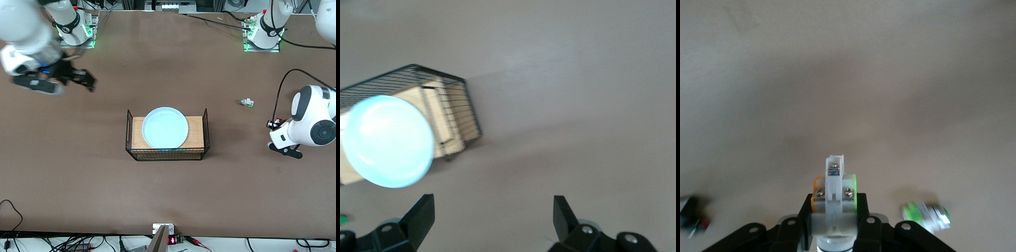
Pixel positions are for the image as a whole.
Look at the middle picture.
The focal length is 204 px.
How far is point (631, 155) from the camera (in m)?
0.531
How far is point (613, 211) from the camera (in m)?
0.559
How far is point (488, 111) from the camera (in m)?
0.549
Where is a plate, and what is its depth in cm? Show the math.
Pixel: (390, 141)
Edge pixels: (387, 95), (387, 187)
Span in pixels = 187 − 95 = 92 px
Actual span ≈ 17.8 cm
Depth = focal length × actual span ÷ span in pixels = 204 × 17.8 ÷ 92 = 39.5 cm
